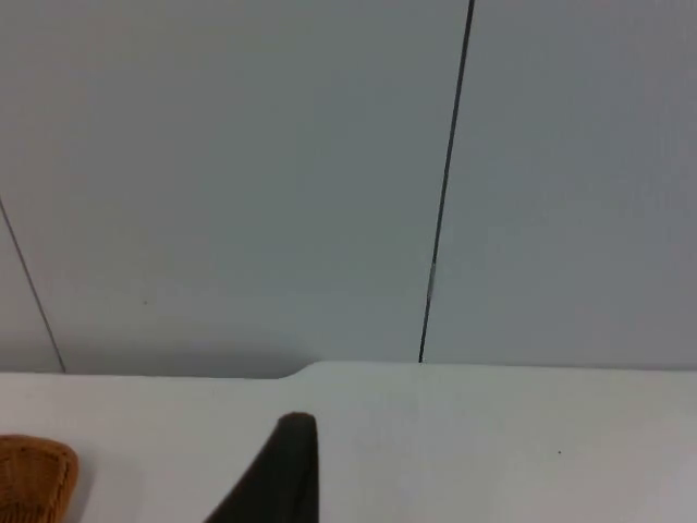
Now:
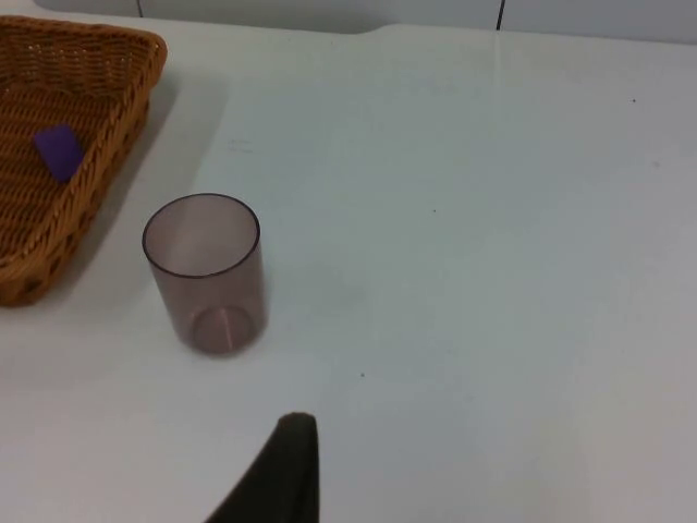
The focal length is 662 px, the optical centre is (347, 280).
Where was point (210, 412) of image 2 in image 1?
out of view
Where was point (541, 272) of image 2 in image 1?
out of view
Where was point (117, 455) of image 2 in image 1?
out of view
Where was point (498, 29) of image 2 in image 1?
[420, 362]
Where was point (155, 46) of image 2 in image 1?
[66, 460]
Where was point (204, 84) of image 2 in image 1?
[122, 463]
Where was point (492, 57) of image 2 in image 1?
[416, 397]
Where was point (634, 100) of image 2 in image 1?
[557, 449]
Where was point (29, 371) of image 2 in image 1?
out of view
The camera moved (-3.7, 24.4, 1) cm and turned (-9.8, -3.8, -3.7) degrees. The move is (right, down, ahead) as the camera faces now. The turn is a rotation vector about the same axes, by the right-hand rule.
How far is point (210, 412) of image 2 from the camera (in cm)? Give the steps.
In image 1: out of view, so can't triangulate
Estimated depth ≈ 42.5 cm
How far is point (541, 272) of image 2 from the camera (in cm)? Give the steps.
In image 1: out of view, so can't triangulate
Estimated depth ≈ 50.7 cm
